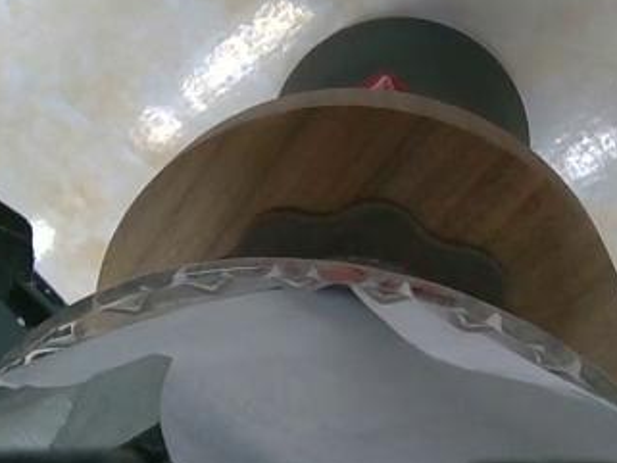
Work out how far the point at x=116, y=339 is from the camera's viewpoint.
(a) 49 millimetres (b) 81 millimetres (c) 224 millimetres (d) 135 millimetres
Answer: (b)
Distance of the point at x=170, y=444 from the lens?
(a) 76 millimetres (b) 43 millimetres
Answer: (a)
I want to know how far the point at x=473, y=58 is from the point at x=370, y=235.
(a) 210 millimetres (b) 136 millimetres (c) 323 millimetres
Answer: (b)
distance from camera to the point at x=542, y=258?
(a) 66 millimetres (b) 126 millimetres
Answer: (b)
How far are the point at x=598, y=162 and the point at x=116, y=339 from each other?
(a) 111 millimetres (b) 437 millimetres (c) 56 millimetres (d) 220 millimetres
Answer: (d)
